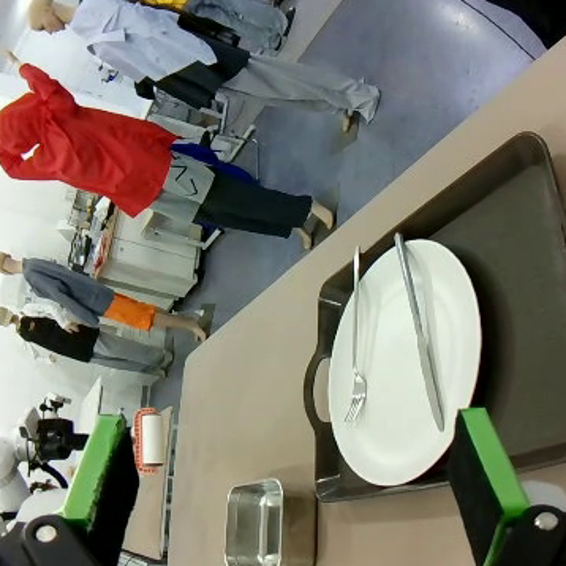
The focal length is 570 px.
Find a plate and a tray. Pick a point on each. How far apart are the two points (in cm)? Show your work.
Plate: at (394, 440), depth ≈ 56.4 cm
Tray: at (500, 217), depth ≈ 52.3 cm
Gap across the image ≈ 24.3 cm
Depth gap = 56.4 − 52.3 = 4.1 cm
Total distance = √(gap across the image² + depth gap²) = √(24.3² + 4.1²) = 24.6 cm
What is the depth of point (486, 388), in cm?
48.6
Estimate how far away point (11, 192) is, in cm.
504.7
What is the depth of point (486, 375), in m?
0.490
